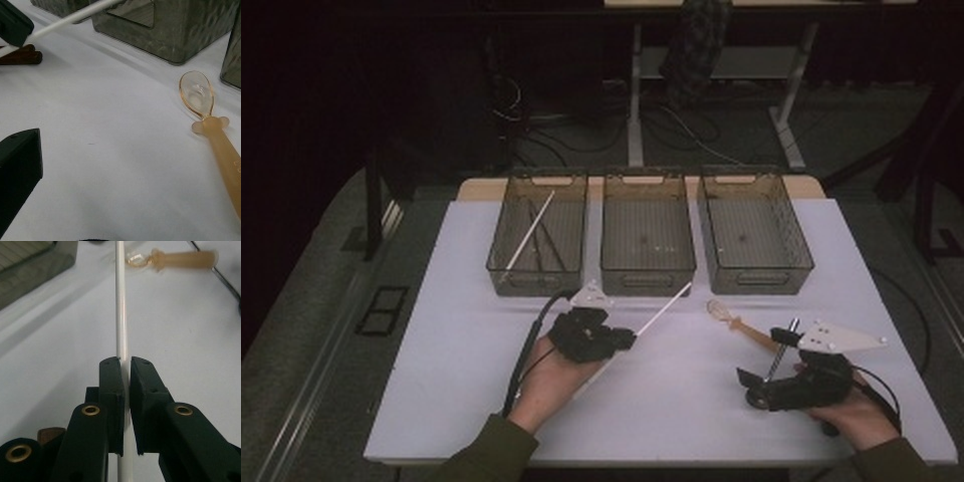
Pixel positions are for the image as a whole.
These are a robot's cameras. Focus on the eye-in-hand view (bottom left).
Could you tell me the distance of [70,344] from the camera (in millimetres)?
161

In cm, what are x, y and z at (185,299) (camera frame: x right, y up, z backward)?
(6.6, 6.3, -22.7)

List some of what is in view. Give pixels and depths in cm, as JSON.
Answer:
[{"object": "orange plastic spoon", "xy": [178, 259], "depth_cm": 24.4}, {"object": "white chopstick", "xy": [121, 316], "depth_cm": 11.5}]

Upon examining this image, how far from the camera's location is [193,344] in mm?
198

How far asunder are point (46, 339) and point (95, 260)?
0.364 feet

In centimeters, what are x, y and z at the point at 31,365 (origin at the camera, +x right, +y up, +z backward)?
(-6.1, -0.3, -14.4)

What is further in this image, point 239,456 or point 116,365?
point 116,365

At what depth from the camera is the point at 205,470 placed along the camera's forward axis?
49 millimetres

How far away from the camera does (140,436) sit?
7.7cm

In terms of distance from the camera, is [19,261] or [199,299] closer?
[19,261]

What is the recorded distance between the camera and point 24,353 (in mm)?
147

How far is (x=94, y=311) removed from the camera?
18.4 centimetres

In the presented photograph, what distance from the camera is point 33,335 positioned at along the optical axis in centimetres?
15.6

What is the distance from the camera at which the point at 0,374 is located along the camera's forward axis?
0.442 ft

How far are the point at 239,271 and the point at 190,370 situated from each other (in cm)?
18.6

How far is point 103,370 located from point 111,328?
93 mm

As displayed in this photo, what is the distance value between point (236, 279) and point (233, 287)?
2.4cm

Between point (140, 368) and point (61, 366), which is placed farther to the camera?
point (61, 366)
